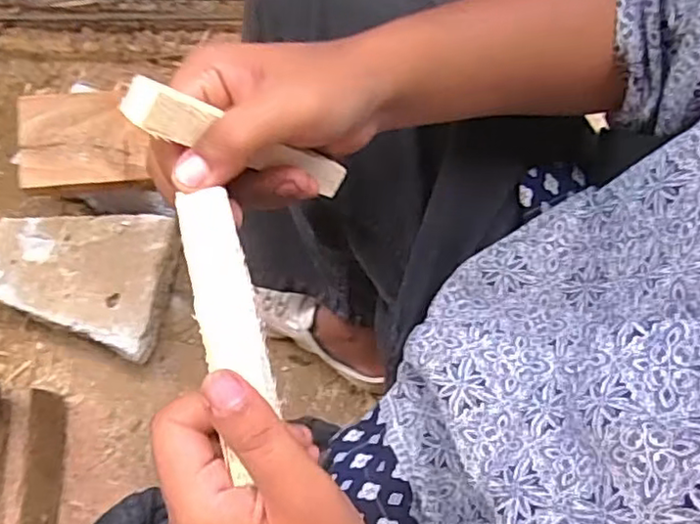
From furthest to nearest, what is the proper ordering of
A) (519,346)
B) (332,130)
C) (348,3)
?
1. (348,3)
2. (519,346)
3. (332,130)

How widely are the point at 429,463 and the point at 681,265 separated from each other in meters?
0.185

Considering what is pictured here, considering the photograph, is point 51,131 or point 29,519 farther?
point 51,131

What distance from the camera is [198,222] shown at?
269mm

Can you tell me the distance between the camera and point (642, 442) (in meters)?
0.239

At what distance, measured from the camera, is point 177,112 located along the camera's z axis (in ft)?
0.862

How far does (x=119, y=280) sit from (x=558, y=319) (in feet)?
1.761

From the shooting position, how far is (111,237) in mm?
749

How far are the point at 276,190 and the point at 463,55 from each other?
125 millimetres

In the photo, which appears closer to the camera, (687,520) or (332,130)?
(687,520)

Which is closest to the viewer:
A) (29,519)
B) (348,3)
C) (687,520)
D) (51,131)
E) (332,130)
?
(687,520)

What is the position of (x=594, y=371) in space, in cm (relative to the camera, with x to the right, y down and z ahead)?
(11.2, 5.0, 29.6)

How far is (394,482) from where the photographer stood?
14.87 inches

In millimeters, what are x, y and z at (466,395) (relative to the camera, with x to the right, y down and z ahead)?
(64, 73, 352)

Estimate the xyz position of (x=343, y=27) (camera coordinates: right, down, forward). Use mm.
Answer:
(-5, -160, 437)

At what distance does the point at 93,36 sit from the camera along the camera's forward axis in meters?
0.913

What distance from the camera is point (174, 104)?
26.0 cm

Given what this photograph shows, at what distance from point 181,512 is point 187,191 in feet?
0.431

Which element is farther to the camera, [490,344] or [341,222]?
[341,222]

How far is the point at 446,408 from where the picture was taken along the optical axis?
1.164 feet

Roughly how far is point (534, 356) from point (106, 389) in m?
0.596

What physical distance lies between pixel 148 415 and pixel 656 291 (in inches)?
25.38

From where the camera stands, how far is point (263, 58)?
0.295 metres
